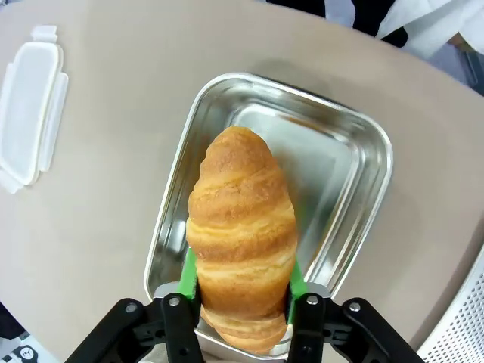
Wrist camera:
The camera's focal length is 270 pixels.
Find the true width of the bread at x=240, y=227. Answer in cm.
Roughly 4.8 centimeters.
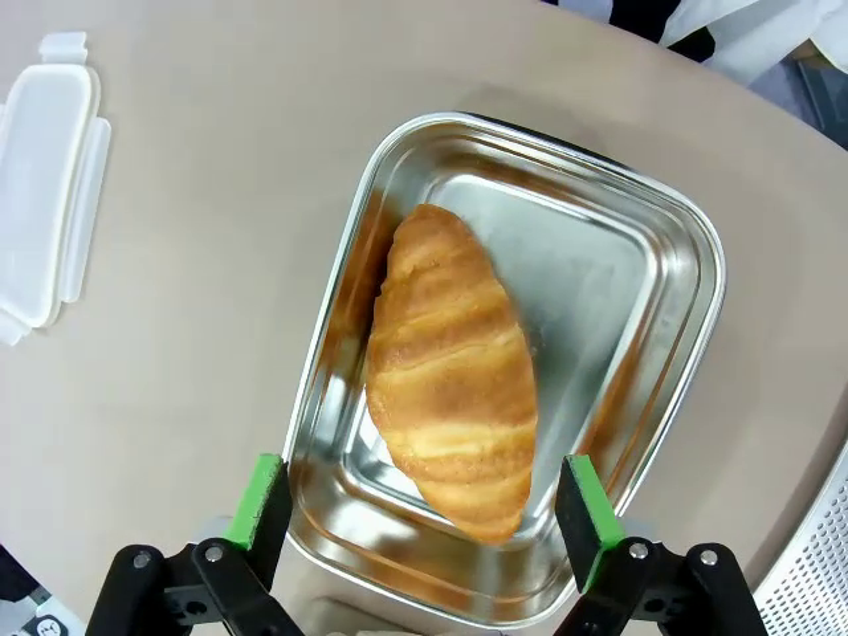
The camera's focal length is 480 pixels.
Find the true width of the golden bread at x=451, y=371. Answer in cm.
Roughly 6.5 centimeters.
